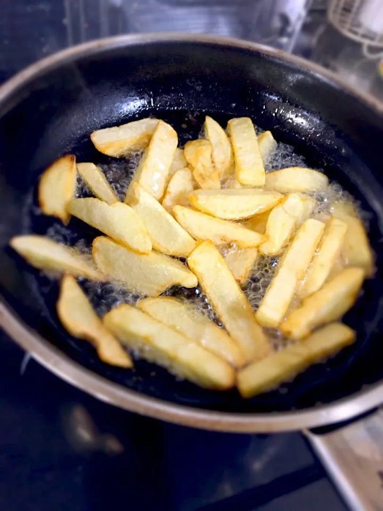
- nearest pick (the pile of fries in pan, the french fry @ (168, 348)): The french fry.
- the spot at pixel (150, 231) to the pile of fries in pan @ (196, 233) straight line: 0.028 metres.
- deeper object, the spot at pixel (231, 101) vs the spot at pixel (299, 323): The spot at pixel (231, 101).
